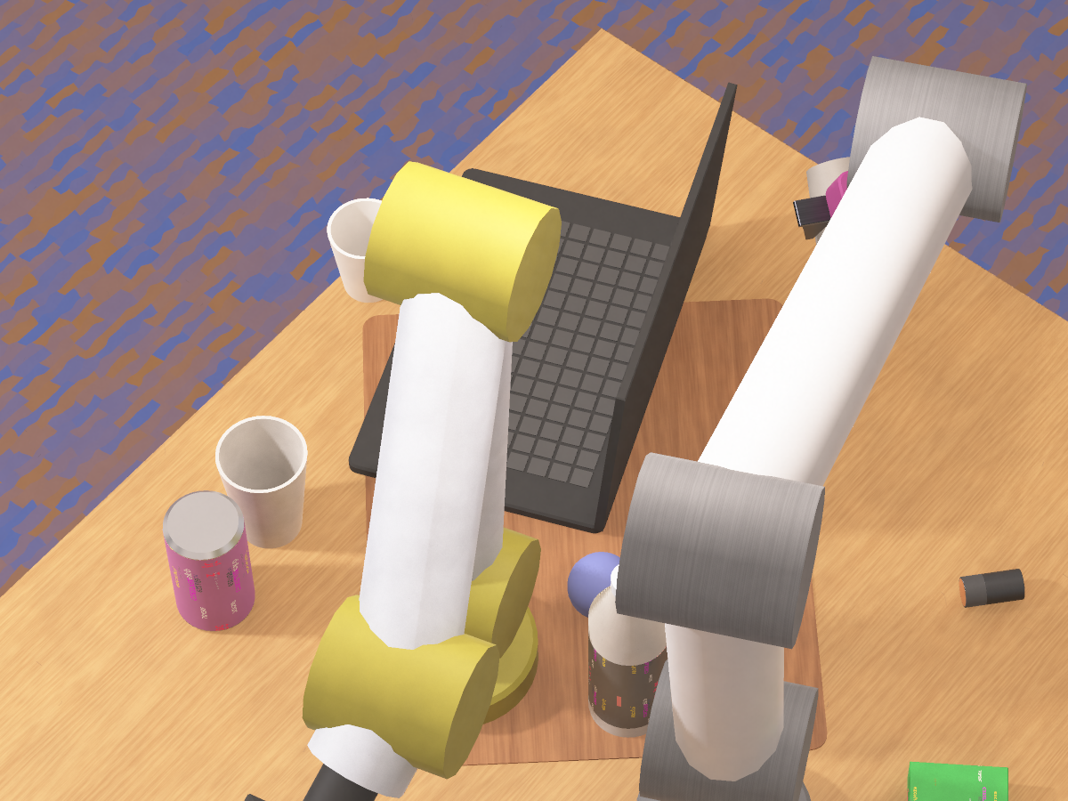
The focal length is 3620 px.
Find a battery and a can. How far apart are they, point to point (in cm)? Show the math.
Battery: at (991, 587), depth: about 298.8 cm
Can: at (209, 560), depth: about 290.6 cm
Difference in the image plane: about 63.9 cm
Depth difference = 298.8 - 290.6 = 8.2 cm
Distance = sqrt(difference in the image plane^2 + depth difference^2) = sqrt(63.9^2 + 8.2^2) = 64.4 cm
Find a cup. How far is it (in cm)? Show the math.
Position in the image: (265, 477)
Opposite edges: (220, 478), (305, 485)
Apparent span = sqrt((305 - 220)^2 + (485 - 478)^2) = 85 px
Actual span: about 7.0 cm
Distance = focal length * actual span / apparent span = 3620 * 7.0 / 85 = 298.1 cm
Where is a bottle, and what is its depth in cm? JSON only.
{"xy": [622, 666], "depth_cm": 284.4}
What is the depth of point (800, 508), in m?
2.32
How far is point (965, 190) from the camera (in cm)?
266.8
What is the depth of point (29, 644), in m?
3.00
